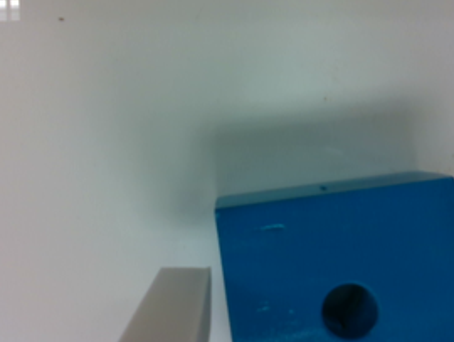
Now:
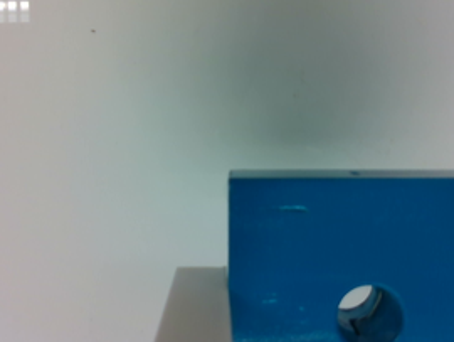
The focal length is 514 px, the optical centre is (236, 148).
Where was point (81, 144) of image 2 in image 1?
[47, 163]
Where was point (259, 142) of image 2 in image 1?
[281, 158]
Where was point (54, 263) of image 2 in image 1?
[13, 321]
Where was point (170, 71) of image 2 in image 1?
[163, 67]
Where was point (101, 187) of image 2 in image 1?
[74, 221]
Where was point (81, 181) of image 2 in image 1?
[47, 212]
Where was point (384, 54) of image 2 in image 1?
[444, 42]
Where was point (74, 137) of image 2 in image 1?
[38, 154]
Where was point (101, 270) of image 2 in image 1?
[75, 329]
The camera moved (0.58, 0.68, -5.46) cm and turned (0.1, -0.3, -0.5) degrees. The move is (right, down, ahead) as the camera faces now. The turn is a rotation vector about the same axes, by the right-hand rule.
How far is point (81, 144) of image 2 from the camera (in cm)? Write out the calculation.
Same point in image 1: (47, 163)
Lens distortion: small
With the camera's turn undone = (47, 163) rotated by (-0.1, 0.3, 0.5) degrees = (50, 162)
Shift in x = 50 − 81 = -31 px
Pixels from centre = 50 − 236 = -186 px
Depth = (focal length × move right − pixels from centre × move ahead) / shift = (514 × 0.58 − (-186) × (-5.46)) / (-31) = (298.12 − 1015.56) / (-31) = -717.44 / (-31) = 23.1 cm
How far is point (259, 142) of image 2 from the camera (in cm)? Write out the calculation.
Same point in image 1: (281, 158)
Lens distortion: small
With the camera's turn undone = (281, 158) rotated by (-0.1, 0.3, 0.5) degrees = (284, 159)
Shift in x = 284 − 259 = 25 px
Pixels from centre = 284 − 236 = 48 px
Depth = (focal length × move right − pixels from centre × move ahead) / shift = (514 × 0.58 − 48 × (-5.46)) / 25 = (298.12 − (-262.08)) / 25 = 560.2 / 25 = 22.4 cm
